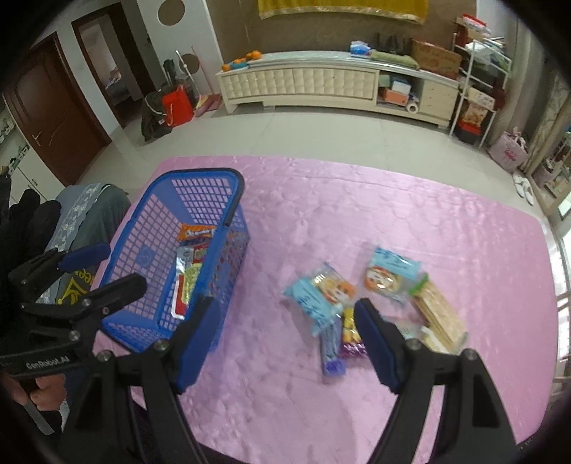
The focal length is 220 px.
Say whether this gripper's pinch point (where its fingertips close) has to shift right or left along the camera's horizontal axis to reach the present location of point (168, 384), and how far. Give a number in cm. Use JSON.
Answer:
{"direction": "left", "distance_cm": 4.0}

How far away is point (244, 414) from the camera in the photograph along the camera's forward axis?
0.211 metres

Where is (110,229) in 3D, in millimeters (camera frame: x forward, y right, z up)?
(583, -622, 44)

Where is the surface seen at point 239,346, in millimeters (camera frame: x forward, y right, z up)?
(260, -62, -137)

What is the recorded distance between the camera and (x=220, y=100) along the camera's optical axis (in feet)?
5.297

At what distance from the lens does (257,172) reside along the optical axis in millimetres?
424

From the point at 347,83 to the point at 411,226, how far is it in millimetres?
1261

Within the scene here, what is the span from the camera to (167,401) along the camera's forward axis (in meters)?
0.047

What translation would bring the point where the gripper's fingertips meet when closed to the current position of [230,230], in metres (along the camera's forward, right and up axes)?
(0.127, -0.068, 0.051)

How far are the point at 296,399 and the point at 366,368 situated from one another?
0.095m

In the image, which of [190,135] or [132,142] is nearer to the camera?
[190,135]

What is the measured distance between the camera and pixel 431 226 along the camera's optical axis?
313 millimetres

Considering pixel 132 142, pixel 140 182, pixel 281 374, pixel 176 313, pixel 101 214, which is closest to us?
pixel 281 374

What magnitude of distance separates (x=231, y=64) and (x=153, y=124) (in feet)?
2.659

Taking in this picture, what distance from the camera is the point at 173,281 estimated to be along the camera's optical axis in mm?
332

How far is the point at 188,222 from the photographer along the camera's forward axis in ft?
1.238

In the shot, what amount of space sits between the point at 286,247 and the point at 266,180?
154 mm

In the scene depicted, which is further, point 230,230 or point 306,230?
point 306,230

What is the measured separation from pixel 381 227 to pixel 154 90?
359.4 cm

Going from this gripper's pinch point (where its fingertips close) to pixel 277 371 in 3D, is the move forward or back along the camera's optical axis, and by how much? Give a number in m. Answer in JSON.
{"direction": "forward", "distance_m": 0.111}

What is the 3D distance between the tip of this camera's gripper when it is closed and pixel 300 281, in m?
0.154

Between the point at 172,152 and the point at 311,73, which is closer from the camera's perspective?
the point at 311,73

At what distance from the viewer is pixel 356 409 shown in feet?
0.656

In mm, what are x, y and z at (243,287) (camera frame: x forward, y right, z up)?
(304, -62, -64)

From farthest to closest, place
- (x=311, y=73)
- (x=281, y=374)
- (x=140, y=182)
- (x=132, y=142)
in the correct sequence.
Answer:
(x=132, y=142) > (x=140, y=182) > (x=311, y=73) > (x=281, y=374)

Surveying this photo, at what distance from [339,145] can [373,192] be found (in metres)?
0.863

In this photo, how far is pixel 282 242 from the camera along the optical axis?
334 mm
